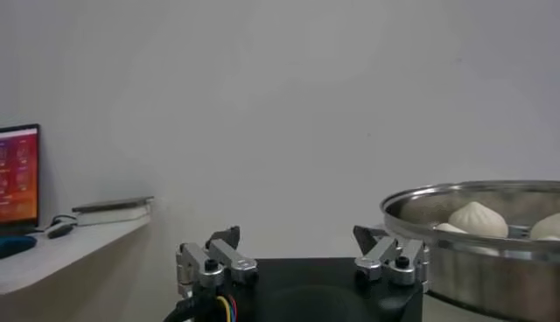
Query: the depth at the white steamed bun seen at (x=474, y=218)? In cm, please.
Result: Roughly 38.8 centimetres.
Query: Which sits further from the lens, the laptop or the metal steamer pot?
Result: The laptop.
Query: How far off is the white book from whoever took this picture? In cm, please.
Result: Roughly 60.5 centimetres.
